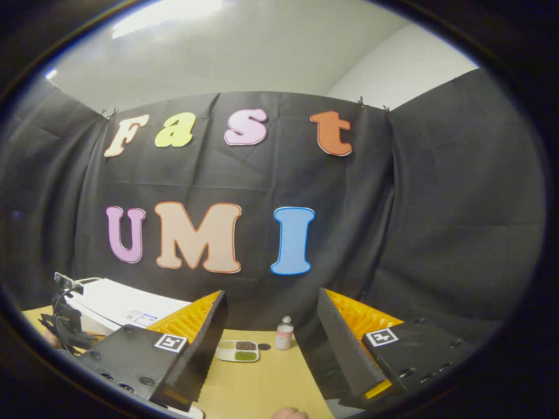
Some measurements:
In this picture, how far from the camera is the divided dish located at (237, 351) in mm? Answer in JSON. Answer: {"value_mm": 492}
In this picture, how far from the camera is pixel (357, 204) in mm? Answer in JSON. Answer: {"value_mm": 740}
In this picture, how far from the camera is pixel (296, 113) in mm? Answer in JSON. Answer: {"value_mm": 784}
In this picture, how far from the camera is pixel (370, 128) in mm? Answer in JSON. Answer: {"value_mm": 787}
